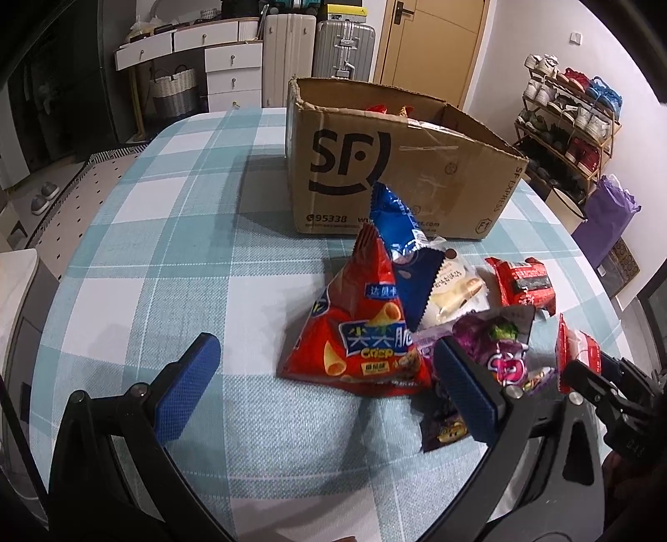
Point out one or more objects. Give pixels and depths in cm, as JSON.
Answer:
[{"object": "red packet", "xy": [525, 283], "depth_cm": 17.1}, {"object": "purple bag", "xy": [496, 346], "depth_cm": 10.8}, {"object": "small dark packet", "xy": [446, 429], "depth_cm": 10.9}, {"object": "checked table", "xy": [166, 208], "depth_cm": 22.2}, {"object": "open SF cardboard box", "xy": [396, 166], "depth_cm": 16.4}, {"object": "cream cake packet", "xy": [454, 287], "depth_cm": 17.0}]

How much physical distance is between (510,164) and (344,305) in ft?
0.590

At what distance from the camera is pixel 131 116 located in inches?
47.67

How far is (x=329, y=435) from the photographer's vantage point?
0.386ft

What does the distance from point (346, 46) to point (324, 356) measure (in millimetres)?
1621

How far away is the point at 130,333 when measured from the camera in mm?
137

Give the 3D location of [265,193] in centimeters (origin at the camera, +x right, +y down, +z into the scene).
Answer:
(-6.2, -6.9, 24.8)

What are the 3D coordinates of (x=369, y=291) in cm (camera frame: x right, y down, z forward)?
(1.8, 1.3, 11.0)

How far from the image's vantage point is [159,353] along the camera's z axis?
0.437ft

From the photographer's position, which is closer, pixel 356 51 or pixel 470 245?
pixel 470 245

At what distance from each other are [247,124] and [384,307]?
0.400 metres

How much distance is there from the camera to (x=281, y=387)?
0.134 meters

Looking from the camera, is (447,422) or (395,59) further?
(395,59)

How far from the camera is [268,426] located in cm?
11.8

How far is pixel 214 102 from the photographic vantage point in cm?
126.8

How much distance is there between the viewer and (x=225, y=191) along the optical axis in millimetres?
245

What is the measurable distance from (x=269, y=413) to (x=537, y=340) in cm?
22.4

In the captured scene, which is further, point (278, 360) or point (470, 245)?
point (470, 245)
